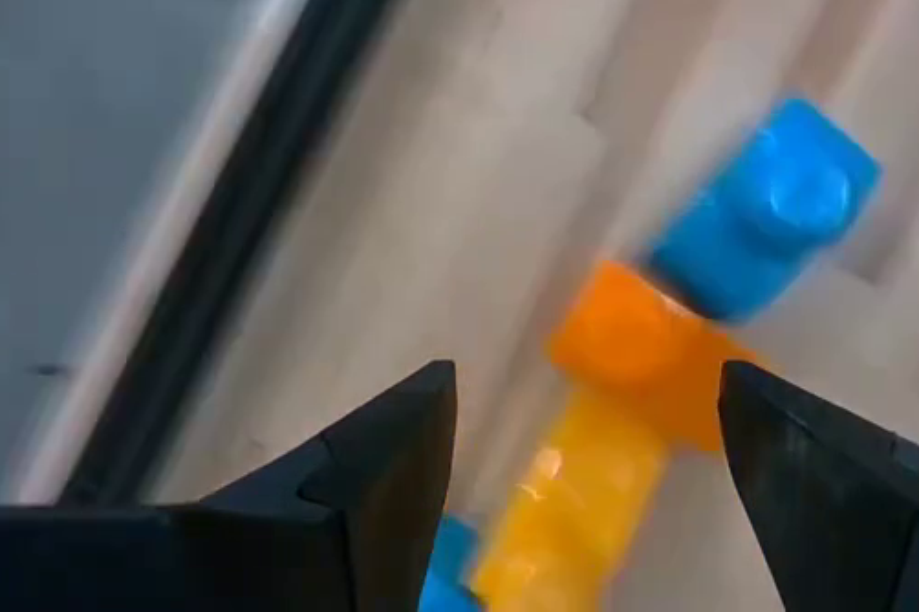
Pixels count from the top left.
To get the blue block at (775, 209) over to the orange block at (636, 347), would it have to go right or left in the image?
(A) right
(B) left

(B) left

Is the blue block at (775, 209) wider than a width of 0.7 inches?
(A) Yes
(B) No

(A) Yes

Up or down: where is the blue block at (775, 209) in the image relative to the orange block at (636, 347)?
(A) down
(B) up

(B) up

